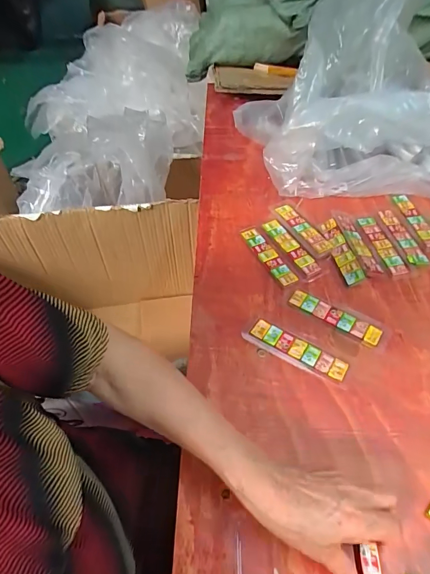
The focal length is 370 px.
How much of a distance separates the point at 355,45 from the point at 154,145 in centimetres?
57.4

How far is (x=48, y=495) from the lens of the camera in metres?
0.278

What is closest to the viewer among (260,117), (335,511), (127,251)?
(335,511)

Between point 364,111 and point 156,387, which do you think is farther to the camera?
point 364,111

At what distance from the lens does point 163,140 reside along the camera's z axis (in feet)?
3.408

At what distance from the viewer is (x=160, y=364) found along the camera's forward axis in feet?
1.137

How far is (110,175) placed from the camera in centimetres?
110.6

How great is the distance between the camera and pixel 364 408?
0.415 metres

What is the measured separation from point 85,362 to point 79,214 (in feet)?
1.548

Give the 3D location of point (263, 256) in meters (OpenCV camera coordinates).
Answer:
(0.070, -0.045, 0.548)

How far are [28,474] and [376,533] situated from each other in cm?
26.7

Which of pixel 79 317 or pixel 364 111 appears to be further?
pixel 364 111

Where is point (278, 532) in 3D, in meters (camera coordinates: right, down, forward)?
(0.051, 0.196, 0.299)

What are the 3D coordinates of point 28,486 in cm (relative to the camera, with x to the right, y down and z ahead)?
(-13.2, 14.1, 26.4)

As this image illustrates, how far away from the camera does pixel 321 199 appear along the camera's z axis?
0.634m

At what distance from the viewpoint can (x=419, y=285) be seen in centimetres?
51.5

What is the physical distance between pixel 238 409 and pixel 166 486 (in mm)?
240

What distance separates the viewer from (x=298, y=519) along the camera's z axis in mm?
292

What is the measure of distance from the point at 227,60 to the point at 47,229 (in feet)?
2.209

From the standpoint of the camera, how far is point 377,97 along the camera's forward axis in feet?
1.833

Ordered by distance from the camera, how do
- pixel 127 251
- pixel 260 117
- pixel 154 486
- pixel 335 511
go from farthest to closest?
1. pixel 127 251
2. pixel 260 117
3. pixel 154 486
4. pixel 335 511

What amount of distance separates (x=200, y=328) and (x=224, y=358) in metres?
0.053
